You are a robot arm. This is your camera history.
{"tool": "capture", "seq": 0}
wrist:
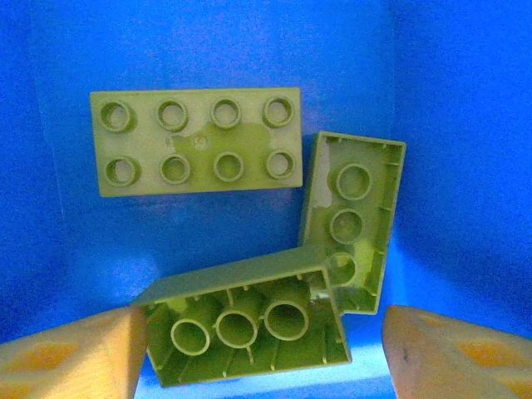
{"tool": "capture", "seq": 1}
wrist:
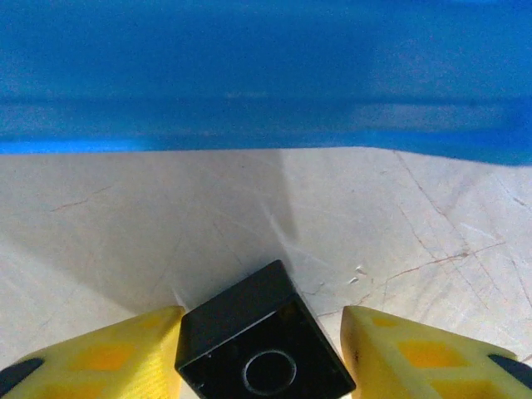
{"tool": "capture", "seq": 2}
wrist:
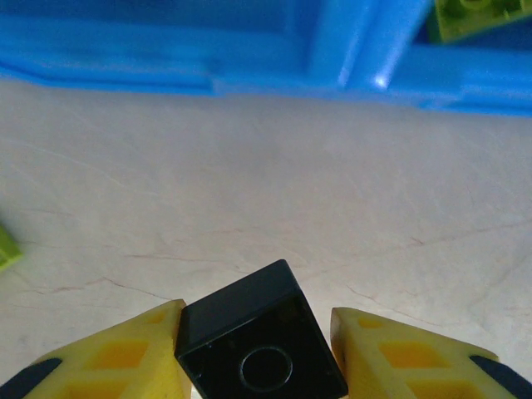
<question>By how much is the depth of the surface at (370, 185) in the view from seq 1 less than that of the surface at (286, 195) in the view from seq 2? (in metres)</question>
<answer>0.073</answer>
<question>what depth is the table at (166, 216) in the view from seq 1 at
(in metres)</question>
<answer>0.086</answer>
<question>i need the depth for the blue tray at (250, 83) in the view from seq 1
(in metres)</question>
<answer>0.075</answer>
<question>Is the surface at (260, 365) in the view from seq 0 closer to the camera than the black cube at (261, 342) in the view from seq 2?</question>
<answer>No.</answer>
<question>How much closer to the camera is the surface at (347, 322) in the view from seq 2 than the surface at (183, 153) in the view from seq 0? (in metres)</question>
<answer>0.023</answer>
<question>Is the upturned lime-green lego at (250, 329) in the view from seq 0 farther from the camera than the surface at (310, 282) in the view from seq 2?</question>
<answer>No.</answer>
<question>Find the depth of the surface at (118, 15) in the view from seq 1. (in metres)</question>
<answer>0.070</answer>
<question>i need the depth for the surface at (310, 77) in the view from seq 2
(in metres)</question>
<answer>0.101</answer>
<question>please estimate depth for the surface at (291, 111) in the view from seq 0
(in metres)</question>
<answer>0.100</answer>
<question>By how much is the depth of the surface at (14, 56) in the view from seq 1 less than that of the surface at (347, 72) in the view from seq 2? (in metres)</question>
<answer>0.030</answer>
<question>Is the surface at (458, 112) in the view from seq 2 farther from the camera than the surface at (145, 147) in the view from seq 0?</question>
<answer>Yes.</answer>
